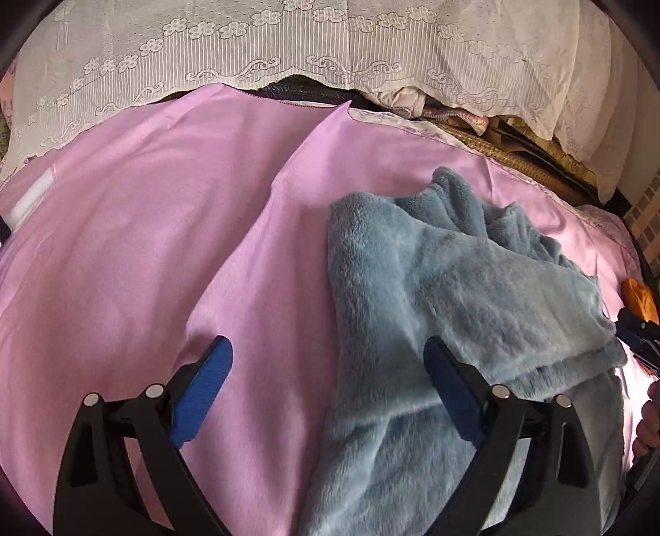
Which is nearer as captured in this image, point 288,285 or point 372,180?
point 288,285

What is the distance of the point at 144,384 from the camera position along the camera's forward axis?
0.329ft

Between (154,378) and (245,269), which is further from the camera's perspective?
(245,269)

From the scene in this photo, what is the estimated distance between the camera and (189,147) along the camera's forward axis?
235 millimetres

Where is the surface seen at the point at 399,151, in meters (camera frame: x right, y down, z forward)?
(0.091, -0.150, 0.287)

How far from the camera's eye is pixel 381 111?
416 mm

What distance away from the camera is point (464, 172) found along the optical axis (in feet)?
0.93

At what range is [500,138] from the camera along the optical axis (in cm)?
41.1

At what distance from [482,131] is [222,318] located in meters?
0.60

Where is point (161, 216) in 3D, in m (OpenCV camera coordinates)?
(-0.136, -0.045, 0.173)

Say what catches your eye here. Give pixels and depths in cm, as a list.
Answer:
- fluffy blue-grey fleece garment [453,289]: 15.2 cm
- pink sheet [164,247]: 15.7 cm

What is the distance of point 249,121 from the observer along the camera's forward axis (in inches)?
11.44

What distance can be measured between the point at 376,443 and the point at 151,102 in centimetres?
58.1

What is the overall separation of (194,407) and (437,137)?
43.2 centimetres

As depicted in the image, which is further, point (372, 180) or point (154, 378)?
point (372, 180)

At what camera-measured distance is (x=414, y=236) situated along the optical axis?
0.17 meters

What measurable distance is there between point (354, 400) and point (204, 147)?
0.29 m

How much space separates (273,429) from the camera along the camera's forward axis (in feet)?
0.34
